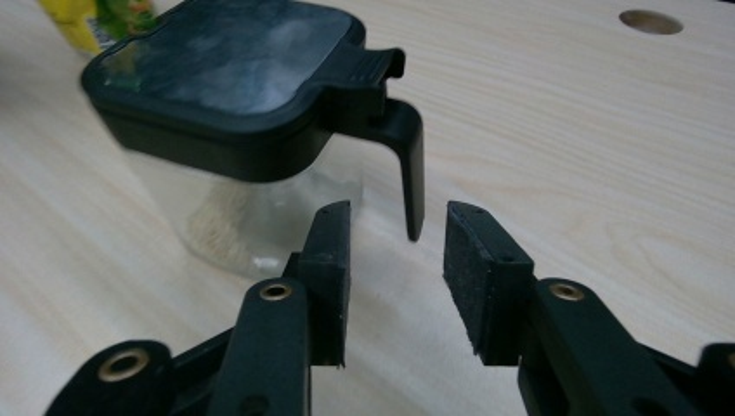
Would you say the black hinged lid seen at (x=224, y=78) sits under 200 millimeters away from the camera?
Yes.
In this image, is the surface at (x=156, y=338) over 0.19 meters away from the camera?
No.
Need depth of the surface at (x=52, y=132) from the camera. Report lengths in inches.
Approximately 9.0 inches.
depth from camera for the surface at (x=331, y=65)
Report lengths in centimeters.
Approximately 11.2 centimeters.
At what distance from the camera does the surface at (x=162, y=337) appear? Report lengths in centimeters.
Approximately 14.7 centimeters.
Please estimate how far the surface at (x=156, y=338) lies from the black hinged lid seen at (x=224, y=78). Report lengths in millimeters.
Approximately 106 millimeters.
